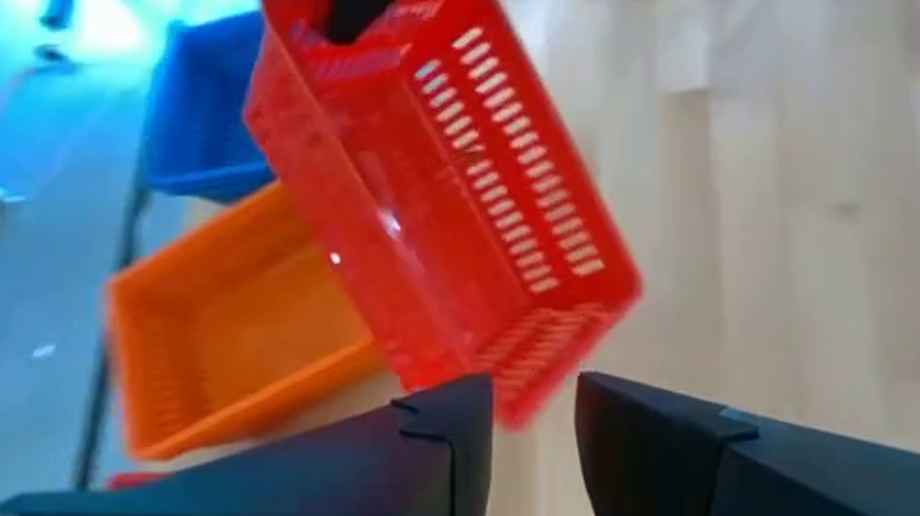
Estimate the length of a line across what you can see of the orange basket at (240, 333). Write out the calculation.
Actual span ≈ 12.2 cm
Edge pixels: (168, 247), (271, 427)
Span in the image = √((271 − 168)² + (427 − 247)²) = 207 px
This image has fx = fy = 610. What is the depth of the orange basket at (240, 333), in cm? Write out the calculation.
Depth = focal length × actual span ÷ span in the image = 610 × 12.2 ÷ 207 = 36.0 cm
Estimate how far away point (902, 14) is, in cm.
47.2
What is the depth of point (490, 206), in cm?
28.9
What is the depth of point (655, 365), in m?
0.455
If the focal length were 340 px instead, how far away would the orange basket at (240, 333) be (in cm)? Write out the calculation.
Depth = focal length × actual span ÷ span in the image = 340 × 12.2 ÷ 207 = 20.0 cm
